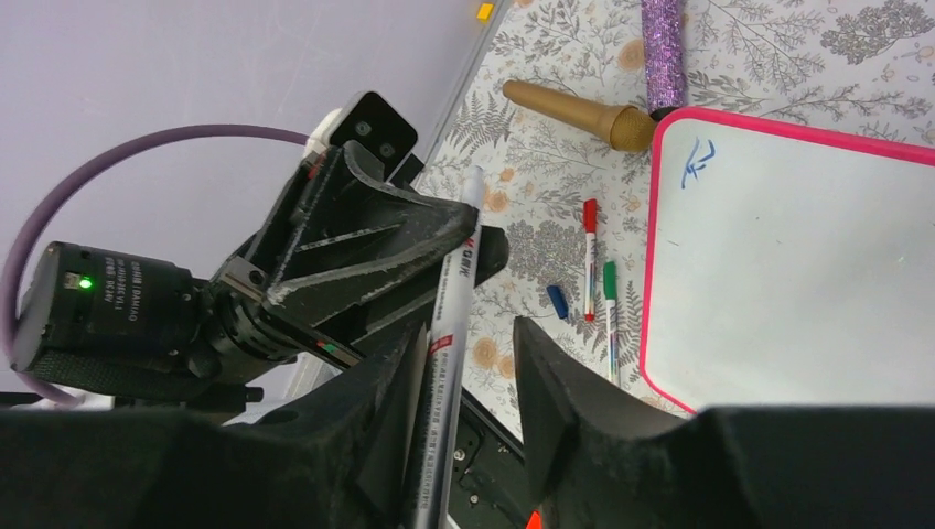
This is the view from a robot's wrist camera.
Q1. Turn the picture a quarter turn counterclockwise: would the white marker at (459, 267) be below or above the short blue scribble at (692, 165)?
A1. Below

Q2. Suppose the white marker at (459, 267) is dragged straight away from the short blue scribble at (692, 165). Which way does it move in the camera's view, left or right?
A2. Left

Q3. Which fits the blank to make this true, closer to or farther from: 'the white marker at (459, 267) is ___ the camera than the short blue scribble at (692, 165)'?
A3. Closer to

Q4. Someone ordered these by distance from the lens, farthest first: the short blue scribble at (692, 165), then the white marker at (459, 267). Is that correct or wrong?
A4. Correct

